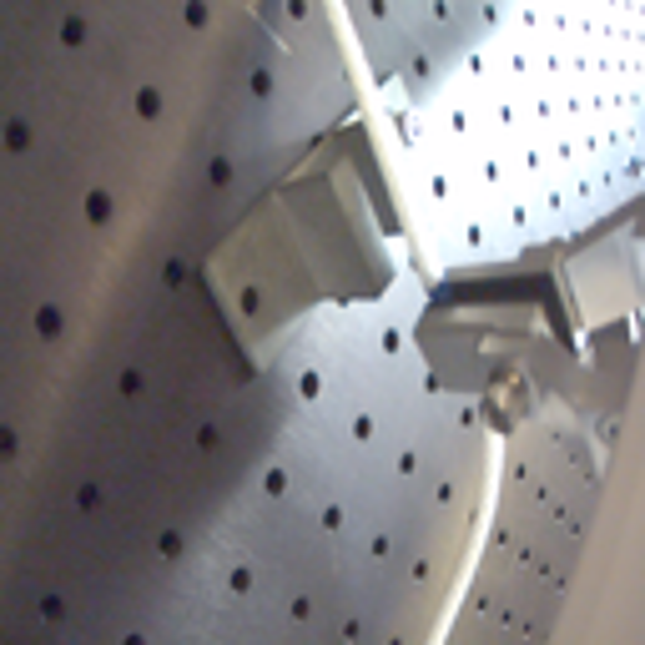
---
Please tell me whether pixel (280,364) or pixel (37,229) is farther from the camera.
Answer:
Pixel (280,364).
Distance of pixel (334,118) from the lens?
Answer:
6.4 inches.
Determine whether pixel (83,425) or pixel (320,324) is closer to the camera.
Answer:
Pixel (83,425).
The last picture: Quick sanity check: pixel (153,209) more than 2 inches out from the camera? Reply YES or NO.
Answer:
YES.
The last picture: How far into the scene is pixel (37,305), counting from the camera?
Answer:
4.5 inches.
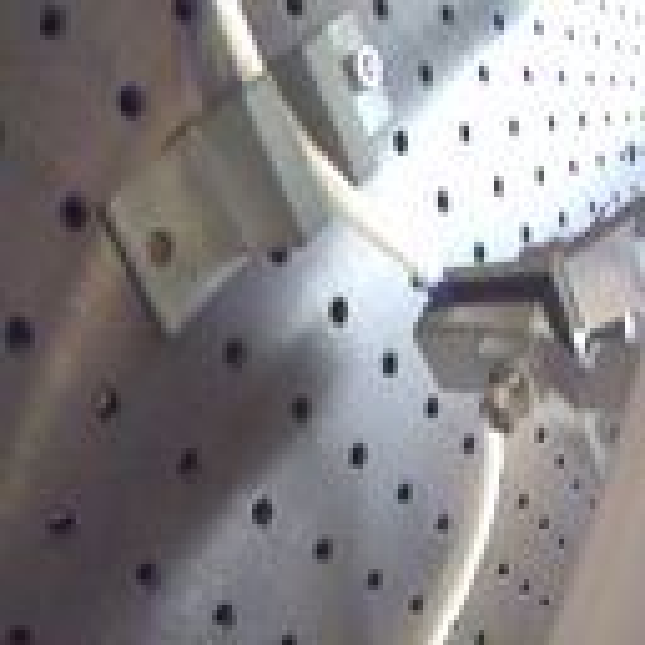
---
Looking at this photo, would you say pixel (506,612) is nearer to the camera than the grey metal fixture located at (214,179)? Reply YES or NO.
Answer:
NO.
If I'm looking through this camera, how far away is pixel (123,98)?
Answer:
4.9 inches.
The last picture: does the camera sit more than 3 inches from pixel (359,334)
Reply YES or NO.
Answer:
YES.
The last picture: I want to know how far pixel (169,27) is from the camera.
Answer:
4.8 inches.
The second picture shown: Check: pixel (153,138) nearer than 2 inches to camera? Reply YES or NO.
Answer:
NO.
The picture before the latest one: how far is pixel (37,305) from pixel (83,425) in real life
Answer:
1.0 inches.
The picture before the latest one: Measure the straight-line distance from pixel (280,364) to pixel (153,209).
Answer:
2.0 inches.
